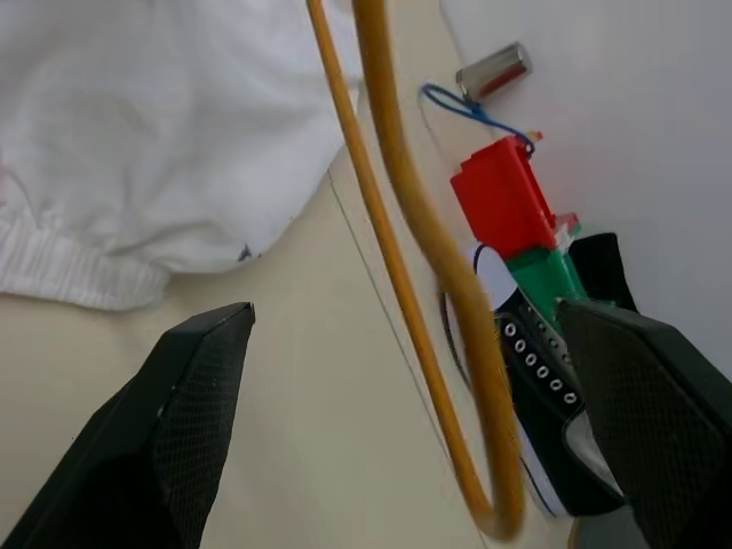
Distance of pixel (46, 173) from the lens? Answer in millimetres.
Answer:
163 mm.
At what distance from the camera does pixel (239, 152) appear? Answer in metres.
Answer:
0.232 m.
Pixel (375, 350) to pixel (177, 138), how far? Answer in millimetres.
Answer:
173 mm.
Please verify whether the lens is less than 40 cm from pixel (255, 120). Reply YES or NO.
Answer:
YES.
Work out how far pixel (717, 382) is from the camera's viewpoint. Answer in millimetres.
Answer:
62 mm.
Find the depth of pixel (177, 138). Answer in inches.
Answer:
8.0 in.
